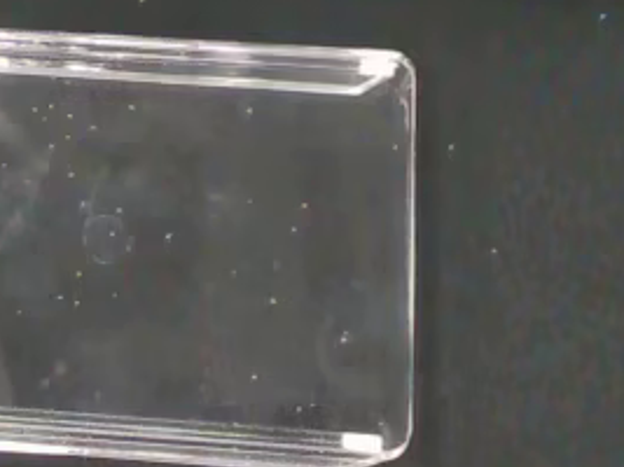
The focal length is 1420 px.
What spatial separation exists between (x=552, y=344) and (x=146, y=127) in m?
0.095

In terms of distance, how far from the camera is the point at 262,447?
0.262m

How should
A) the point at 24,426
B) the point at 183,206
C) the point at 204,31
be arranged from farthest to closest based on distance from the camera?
the point at 204,31 → the point at 183,206 → the point at 24,426

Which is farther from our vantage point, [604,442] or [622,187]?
[622,187]

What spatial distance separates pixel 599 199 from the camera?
298 mm

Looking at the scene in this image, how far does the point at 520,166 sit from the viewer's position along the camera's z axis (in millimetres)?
302

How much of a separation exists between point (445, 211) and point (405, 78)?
0.035 m

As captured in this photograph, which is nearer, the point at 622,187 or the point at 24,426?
the point at 24,426

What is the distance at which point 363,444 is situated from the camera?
264 mm

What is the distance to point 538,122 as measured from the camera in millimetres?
309

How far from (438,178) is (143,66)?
0.069 metres

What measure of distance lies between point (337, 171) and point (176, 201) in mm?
34

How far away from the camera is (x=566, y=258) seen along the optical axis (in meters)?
0.290

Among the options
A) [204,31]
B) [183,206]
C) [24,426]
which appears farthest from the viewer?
[204,31]

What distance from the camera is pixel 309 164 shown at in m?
0.297

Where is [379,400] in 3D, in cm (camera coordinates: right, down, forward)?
(1.3, 3.1, 26.8)

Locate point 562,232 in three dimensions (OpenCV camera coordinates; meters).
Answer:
(0.050, 0.000, 0.293)

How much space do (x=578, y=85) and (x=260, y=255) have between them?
0.083 m

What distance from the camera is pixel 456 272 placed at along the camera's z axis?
0.941 feet

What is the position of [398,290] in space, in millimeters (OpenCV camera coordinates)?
(17, 11, 281)

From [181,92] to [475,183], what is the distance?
0.066 meters

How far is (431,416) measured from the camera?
0.881 feet
